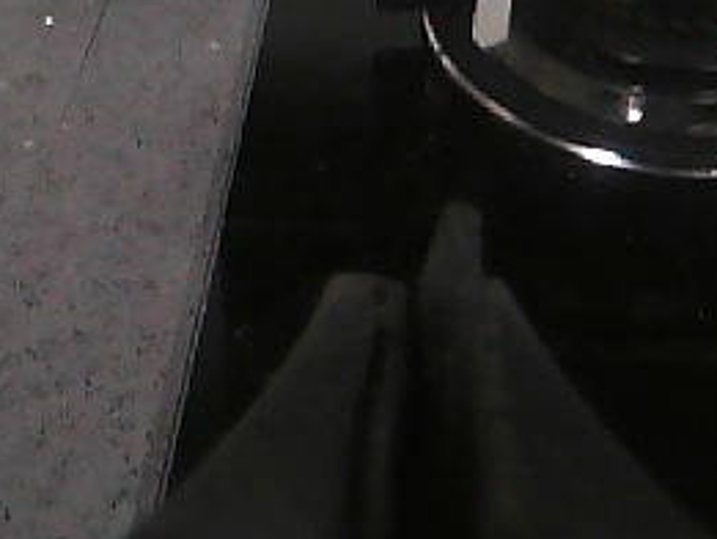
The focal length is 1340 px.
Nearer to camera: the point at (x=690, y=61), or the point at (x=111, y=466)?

The point at (x=111, y=466).

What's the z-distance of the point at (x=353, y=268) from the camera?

40.5 cm.

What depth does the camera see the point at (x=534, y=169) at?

43.5 cm.

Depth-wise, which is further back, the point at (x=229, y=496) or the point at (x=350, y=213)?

The point at (x=350, y=213).

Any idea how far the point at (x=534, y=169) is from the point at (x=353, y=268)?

7.3 cm.

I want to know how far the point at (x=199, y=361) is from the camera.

38.2 cm.

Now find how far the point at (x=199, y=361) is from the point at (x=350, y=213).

7.1 cm.

